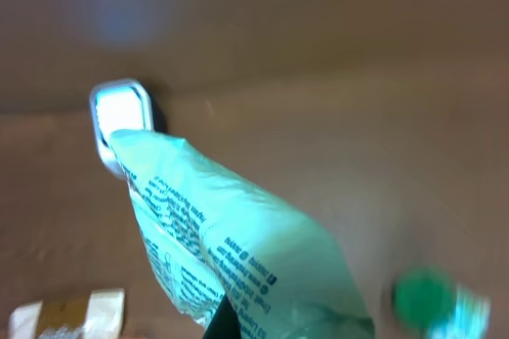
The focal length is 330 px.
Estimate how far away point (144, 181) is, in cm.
10.6
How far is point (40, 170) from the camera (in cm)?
58.0
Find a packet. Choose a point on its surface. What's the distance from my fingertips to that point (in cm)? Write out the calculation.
Where the fingertips would meet: at (277, 305), depth ≈ 9.5 cm
Packet: at (62, 332), depth ≈ 43.8 cm
Ahead = object depth - fingertip depth = 43.8 - 9.5 = 34.3 cm
Right of the fingertips ≈ -28.6 cm
Down from the fingertips ≈ 16.4 cm
Straight-line distance = √(ahead² + right² + down²) = √(34.3² + (-28.6)² + 16.4²) = 47.6 cm
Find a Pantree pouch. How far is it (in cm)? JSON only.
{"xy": [236, 246], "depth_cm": 8.1}
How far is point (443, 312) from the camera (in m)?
0.389
